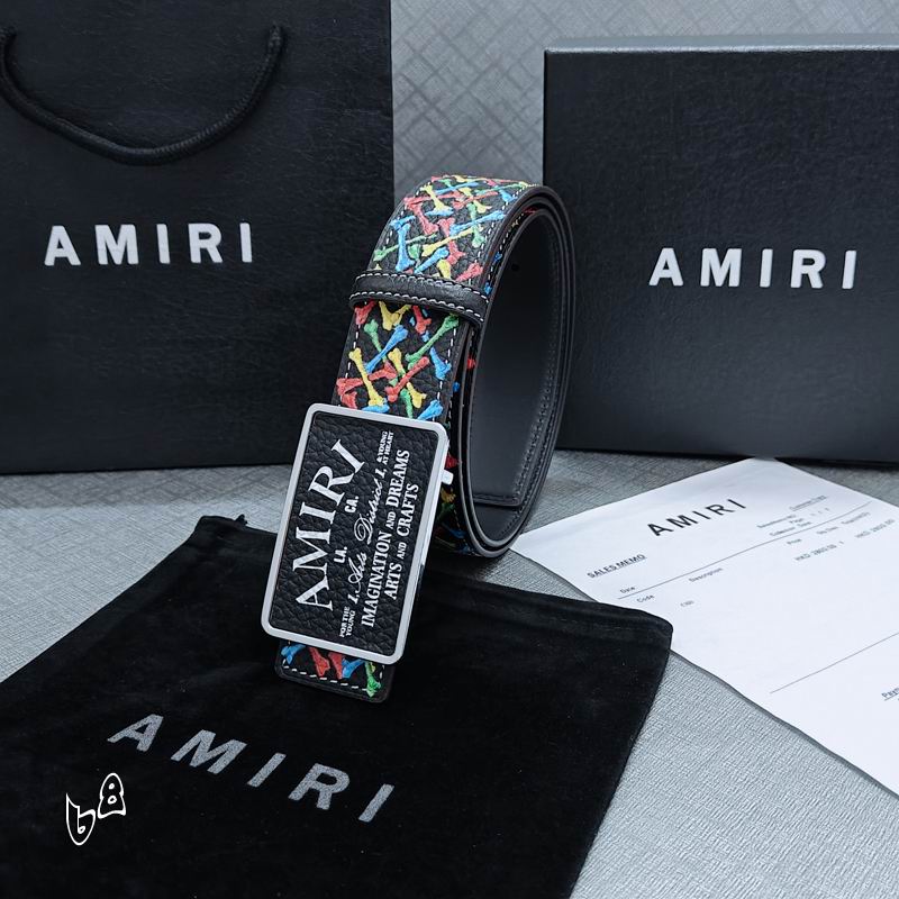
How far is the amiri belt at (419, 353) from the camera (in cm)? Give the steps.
Opposite edges: (489, 179), (382, 700)
Actual size ~ 18.8 cm
Size in pixels = sqrt((489 - 382)**2 + (700 - 179)**2) = 532 px
Focal length ~ 1140 px
Depth = focal length * actual size / size in pixels = 1140 * 18.8 / 532 = 40.3 cm
